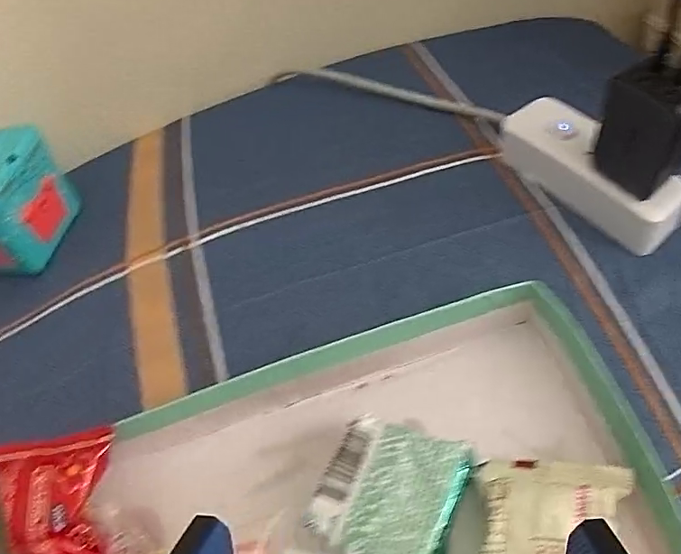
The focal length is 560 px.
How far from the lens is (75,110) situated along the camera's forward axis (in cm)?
40.5

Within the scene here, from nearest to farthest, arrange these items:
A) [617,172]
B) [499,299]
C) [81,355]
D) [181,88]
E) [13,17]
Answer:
[499,299] → [617,172] → [81,355] → [13,17] → [181,88]

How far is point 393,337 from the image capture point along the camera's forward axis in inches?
9.74

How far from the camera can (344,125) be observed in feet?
1.269

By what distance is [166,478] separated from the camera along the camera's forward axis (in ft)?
0.804

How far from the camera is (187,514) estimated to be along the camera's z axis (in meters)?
0.232

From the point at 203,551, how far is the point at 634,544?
0.186m

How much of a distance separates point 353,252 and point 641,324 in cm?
16.0

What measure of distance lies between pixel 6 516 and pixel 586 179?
33.9 cm

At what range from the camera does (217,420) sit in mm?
253

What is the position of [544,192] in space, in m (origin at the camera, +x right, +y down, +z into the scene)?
(0.122, -0.054, 0.321)

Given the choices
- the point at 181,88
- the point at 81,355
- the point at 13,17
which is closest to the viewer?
the point at 81,355

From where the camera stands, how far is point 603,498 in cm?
18.5

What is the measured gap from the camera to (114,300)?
32.1 centimetres

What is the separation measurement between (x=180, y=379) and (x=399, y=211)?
6.11 inches

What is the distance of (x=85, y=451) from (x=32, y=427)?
0.090 m

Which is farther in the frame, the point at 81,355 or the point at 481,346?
the point at 81,355

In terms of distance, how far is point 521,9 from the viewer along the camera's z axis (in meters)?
0.457

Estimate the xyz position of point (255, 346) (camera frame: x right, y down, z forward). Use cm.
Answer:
(-4.4, 3.5, 28.3)

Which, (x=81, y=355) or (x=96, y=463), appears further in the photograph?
(x=81, y=355)

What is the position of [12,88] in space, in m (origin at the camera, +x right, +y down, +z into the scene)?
(-0.261, -0.160, 0.370)

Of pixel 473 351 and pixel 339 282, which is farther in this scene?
pixel 339 282

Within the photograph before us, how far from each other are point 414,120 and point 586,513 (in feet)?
0.932
